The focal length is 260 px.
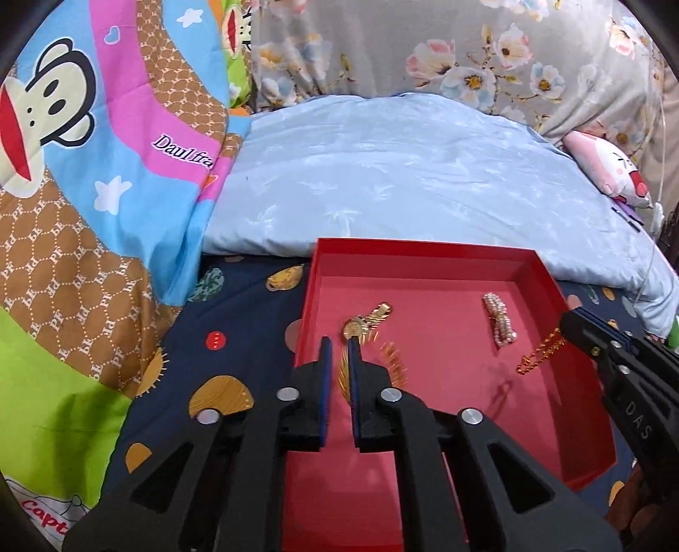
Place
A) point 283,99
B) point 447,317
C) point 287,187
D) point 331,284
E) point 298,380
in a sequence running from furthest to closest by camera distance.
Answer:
1. point 283,99
2. point 287,187
3. point 331,284
4. point 447,317
5. point 298,380

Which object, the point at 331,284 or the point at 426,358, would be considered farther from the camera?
the point at 331,284

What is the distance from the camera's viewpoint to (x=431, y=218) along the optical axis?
29.1cm

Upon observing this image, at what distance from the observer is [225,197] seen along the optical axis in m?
0.315

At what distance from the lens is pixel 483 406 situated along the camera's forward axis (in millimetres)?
168

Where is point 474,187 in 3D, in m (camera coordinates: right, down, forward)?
(0.214, -0.140, 0.358)

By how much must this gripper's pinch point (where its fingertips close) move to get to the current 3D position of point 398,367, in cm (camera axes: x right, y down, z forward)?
(4.8, 4.0, 6.9)

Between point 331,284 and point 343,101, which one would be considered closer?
point 331,284

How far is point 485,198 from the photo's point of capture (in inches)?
13.19

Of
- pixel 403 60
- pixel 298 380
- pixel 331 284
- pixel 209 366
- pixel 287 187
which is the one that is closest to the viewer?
pixel 298 380

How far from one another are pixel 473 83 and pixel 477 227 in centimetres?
82.2

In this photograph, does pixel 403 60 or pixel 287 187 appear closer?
pixel 287 187

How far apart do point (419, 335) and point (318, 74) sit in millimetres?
954

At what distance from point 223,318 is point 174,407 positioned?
10.0 centimetres

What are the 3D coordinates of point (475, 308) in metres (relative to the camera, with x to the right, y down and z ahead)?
(0.137, 0.033, 0.238)

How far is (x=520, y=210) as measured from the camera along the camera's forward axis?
31.9 cm

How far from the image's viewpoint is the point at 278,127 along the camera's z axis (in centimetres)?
55.4

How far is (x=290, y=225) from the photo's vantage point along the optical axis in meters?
0.273

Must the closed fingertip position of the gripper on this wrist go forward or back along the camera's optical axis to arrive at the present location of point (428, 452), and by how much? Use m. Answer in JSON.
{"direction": "back", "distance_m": 0.077}

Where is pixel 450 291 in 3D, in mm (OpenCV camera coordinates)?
(115, 16, 253)

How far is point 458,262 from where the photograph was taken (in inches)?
9.74

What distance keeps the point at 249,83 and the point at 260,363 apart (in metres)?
0.804

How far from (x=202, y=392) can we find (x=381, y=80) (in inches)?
40.19

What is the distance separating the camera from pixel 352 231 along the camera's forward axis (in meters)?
0.267

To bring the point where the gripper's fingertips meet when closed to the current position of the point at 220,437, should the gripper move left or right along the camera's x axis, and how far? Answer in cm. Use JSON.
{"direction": "left", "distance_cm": 3.5}

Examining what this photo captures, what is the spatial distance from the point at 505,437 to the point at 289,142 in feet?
1.761

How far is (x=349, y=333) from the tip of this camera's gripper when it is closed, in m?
0.082
